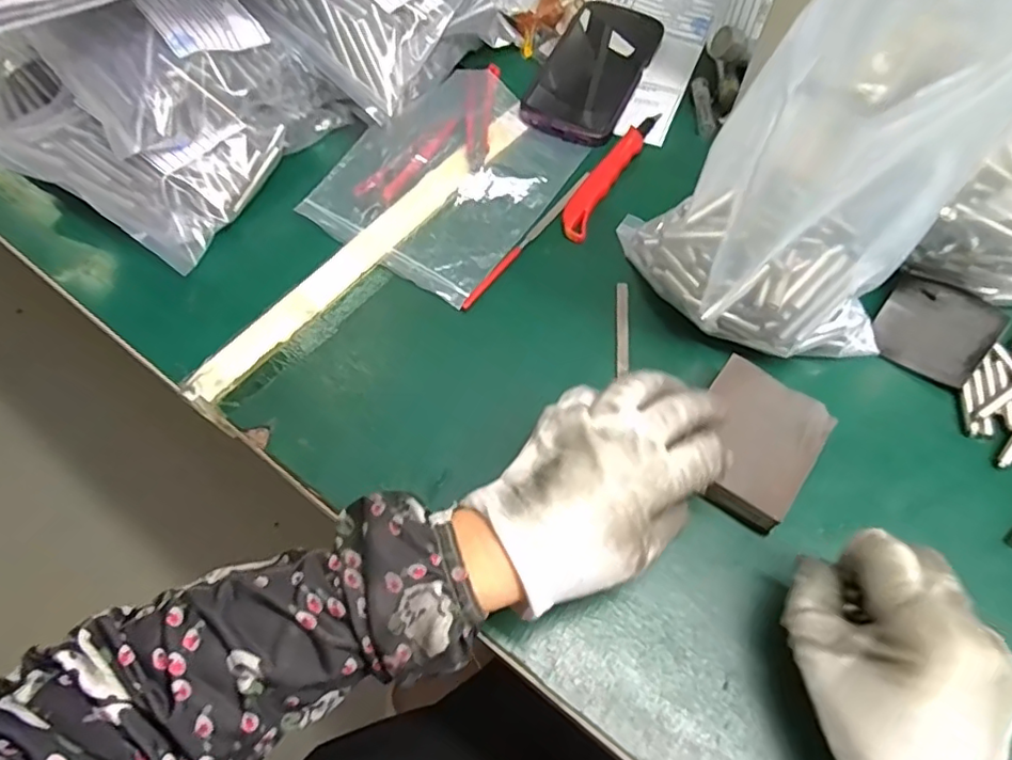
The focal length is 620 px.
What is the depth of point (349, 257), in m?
0.442
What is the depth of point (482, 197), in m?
0.476
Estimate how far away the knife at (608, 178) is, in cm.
47.9
